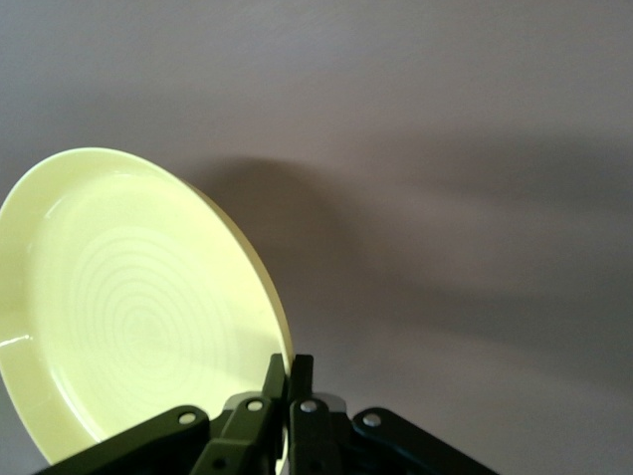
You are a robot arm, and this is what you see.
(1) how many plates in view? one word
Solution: One
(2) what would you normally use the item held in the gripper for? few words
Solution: serving or eating food
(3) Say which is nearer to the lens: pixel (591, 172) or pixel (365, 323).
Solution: pixel (591, 172)
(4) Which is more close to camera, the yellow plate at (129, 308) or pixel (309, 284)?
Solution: yellow plate at (129, 308)
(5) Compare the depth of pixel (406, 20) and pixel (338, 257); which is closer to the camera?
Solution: pixel (406, 20)
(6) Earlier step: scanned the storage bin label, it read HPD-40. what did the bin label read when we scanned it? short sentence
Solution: The bin label read HPD-40.
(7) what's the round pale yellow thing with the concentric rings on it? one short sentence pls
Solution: It's a plate.
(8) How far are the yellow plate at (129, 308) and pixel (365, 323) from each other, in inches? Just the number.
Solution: 5.8
